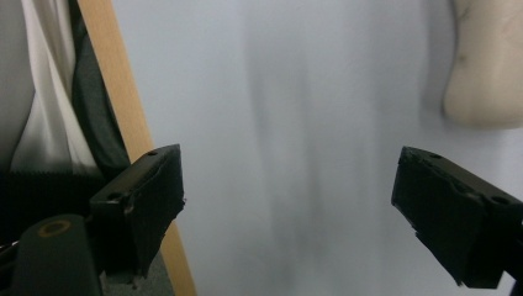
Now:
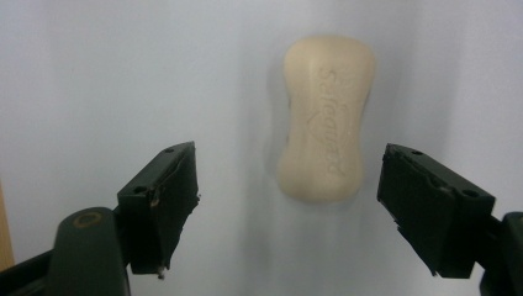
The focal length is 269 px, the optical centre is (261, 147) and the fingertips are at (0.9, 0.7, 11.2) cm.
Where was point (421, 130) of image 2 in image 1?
out of view
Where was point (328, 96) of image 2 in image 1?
out of view
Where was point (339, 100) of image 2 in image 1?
out of view
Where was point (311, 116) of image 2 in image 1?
[508, 19]
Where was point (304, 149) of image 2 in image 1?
[494, 65]
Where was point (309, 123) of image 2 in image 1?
[502, 30]
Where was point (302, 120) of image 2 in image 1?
[490, 29]
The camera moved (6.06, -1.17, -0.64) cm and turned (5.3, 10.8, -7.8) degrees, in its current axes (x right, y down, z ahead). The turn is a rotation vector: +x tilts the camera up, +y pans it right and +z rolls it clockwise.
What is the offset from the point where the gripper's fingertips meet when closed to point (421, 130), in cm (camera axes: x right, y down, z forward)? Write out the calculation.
In image 1: out of view, so can't triangulate
Depth by eye ≈ 17.6 cm
Right of the camera ≈ 10.6 cm
Down from the camera ≈ -1.2 cm
Offset = (right, down, depth) - fingertips = (10.6, -1.2, 17.6) - (0.9, 0.7, 11.2) = (9.7, -1.9, 6.4) cm
Between the fingers? no
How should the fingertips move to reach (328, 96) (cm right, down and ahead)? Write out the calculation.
In image 1: out of view, so can't triangulate
Depth by eye ≈ 13.7 cm
Right of the camera = (x - centre x) * depth / focal length = (328 - 261) * 13.7 / 269 = 3.4 cm
Down from the camera = (y - centre y) * depth / focal length = (96 - 147) * 13.7 / 269 = -2.6 cm
Offset = (right, down, depth) - fingertips = (3.4, -2.6, 13.7) - (0.9, 0.7, 11.2) = (2.5, -3.3, 2.5) cm
Between the fingers? no
